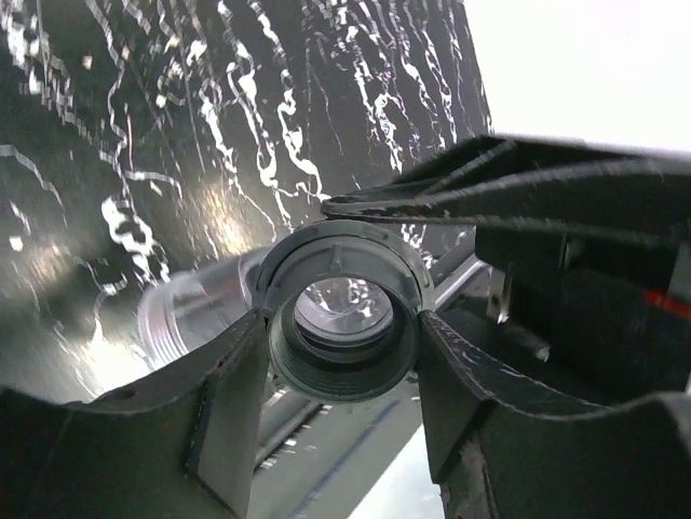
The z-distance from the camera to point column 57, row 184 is 260 mm.
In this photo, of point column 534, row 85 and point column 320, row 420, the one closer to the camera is point column 320, row 420.
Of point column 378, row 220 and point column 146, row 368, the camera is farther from point column 146, row 368.
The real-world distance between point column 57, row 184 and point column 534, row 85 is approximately 648 mm.
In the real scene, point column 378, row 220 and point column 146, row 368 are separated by 225 mm, point to point.
